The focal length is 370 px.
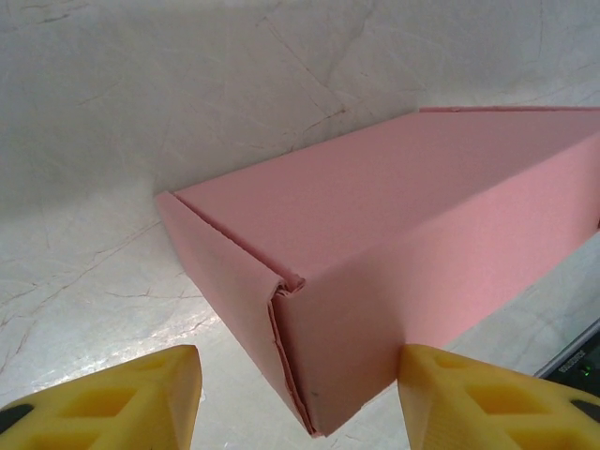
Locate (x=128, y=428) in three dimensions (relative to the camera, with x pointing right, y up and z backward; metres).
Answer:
(-0.026, -0.032, -0.057)

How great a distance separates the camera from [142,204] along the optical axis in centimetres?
15.0

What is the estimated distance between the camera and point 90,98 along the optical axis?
0.442 feet

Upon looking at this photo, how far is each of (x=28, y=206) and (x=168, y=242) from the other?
51 millimetres

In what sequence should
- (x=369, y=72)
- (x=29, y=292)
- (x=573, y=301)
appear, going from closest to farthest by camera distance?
(x=29, y=292)
(x=369, y=72)
(x=573, y=301)

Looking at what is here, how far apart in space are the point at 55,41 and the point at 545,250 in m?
0.181

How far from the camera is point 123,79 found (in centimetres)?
13.9

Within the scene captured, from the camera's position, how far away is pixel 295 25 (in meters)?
0.169

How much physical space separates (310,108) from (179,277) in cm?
10.2

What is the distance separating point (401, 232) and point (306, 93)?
11.8 cm

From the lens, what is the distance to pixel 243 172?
159mm

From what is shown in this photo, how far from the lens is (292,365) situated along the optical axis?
7.7 cm

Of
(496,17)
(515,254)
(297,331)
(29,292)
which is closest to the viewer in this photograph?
(297,331)

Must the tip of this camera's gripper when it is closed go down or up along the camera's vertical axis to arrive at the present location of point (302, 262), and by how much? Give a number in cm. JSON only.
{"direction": "up", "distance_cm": 2.8}

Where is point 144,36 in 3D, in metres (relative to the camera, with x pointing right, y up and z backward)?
(-0.057, 0.073, -0.140)

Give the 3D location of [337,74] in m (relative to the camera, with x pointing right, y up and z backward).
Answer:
(0.022, 0.076, -0.185)

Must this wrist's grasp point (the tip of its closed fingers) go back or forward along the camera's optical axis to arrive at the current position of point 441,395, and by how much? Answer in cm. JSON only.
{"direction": "back", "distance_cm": 2.6}

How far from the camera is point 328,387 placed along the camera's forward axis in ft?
0.269

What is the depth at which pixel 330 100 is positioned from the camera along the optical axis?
0.185 meters

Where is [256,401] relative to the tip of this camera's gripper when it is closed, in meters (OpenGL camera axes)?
(-0.021, -0.059, -0.103)

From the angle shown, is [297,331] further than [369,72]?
No

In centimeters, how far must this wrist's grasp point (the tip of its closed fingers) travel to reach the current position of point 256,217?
4.1

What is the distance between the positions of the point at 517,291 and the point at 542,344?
0.984ft

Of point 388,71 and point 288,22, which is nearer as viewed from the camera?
point 288,22

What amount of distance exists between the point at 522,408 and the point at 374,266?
0.037 meters

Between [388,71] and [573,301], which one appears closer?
[388,71]

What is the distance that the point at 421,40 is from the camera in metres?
0.208
